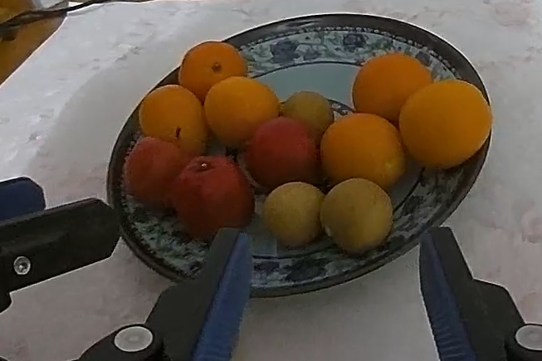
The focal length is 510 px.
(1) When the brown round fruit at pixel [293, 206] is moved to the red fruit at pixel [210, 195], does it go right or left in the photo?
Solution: Left
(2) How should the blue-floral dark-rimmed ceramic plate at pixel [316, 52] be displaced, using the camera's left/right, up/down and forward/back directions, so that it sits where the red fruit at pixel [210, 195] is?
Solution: 3.5 centimetres to the left, 6.4 centimetres down and 10.1 centimetres back
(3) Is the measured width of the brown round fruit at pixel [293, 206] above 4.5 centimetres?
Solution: Nope
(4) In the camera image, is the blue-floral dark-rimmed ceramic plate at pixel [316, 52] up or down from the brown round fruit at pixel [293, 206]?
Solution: Up
